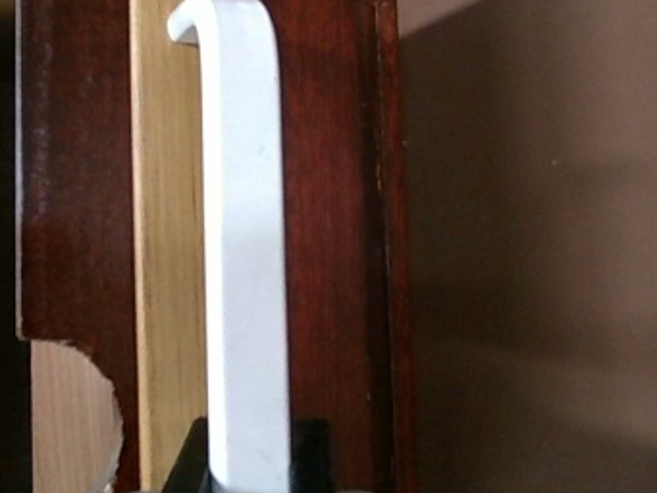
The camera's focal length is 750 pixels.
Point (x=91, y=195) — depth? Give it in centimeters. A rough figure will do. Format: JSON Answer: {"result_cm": 16}
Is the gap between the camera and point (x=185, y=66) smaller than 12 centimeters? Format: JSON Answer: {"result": false}
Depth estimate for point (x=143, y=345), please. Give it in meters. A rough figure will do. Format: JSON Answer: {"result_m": 0.16}
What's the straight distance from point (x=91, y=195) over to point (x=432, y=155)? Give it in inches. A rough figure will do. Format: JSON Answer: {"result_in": 9}
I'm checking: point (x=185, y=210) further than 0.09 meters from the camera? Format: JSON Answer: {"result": true}
